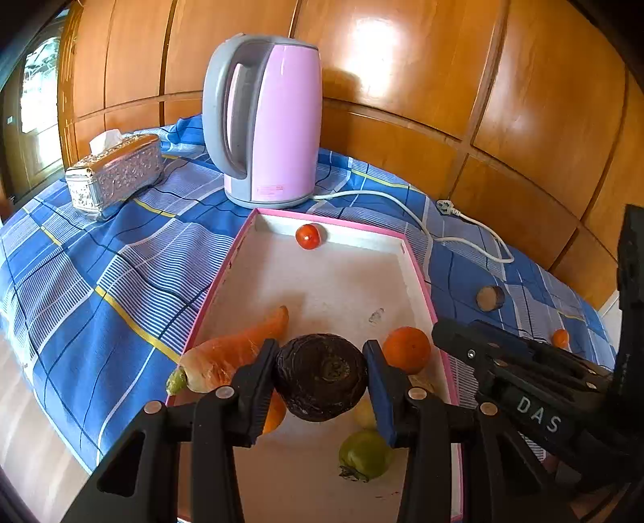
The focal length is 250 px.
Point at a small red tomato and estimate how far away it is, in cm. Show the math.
Pixel: (307, 237)
Endpoints: (304, 225), (312, 249)
Apparent span = √((312 − 304)² + (249 − 225)²) = 25 px
Real span ≈ 2.8 cm
Distance = focal length × real span ÷ apparent span = 250 × 2.8 ÷ 25 = 28.0 cm
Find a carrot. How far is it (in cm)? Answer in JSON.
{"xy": [206, 367], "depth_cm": 12.3}
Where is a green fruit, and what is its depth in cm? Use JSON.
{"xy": [365, 454], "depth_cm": 11.4}
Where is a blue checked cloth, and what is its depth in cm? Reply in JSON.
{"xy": [112, 302], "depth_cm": 17.2}
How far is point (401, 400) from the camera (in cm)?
7.4
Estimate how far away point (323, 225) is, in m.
0.291
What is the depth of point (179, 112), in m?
0.474
